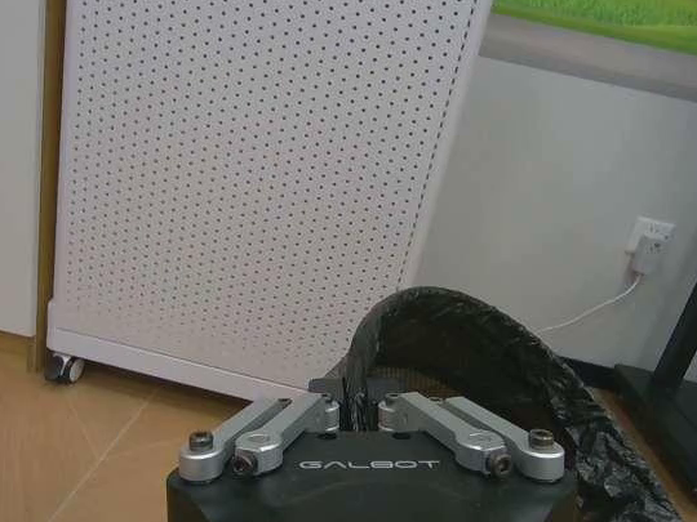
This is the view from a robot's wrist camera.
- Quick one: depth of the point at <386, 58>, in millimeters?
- Its depth is about 640 millimeters.
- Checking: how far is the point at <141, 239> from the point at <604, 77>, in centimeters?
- Close to 96.4 centimeters.
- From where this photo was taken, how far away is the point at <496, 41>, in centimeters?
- Estimated at 106.4 centimeters.
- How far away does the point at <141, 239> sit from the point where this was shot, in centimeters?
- The camera is 71.9 centimeters from the point at <141, 239>.
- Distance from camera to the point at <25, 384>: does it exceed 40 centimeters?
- Yes.
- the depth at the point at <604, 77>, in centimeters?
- Roughly 107.3 centimeters.
